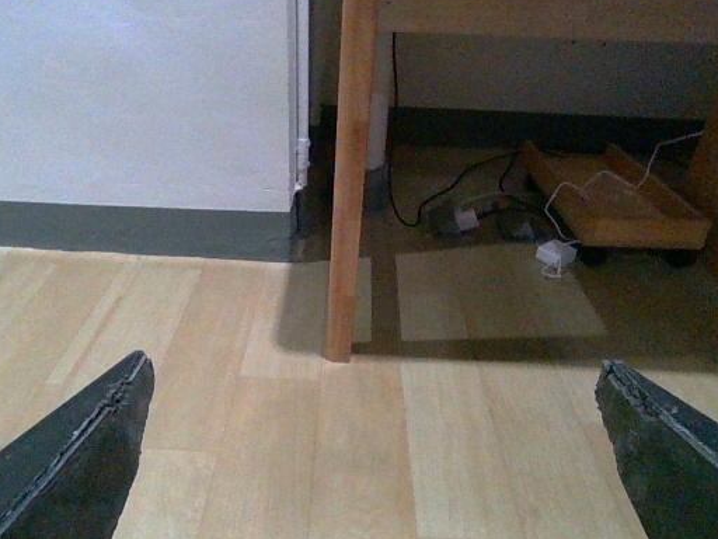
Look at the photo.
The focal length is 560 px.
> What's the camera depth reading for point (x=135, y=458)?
Approximately 9.2 centimetres.
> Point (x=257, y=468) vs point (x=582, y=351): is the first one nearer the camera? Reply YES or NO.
YES
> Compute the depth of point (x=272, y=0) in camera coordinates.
The depth is 84.0 centimetres.
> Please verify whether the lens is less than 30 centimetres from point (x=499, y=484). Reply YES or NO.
NO
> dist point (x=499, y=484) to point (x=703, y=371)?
Estimated: 43.9 centimetres.
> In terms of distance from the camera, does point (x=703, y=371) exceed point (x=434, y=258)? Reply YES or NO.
NO
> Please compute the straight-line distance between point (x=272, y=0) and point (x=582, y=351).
It's about 74.1 centimetres.
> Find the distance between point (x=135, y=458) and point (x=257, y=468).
Roughly 65.4 centimetres in a straight line.
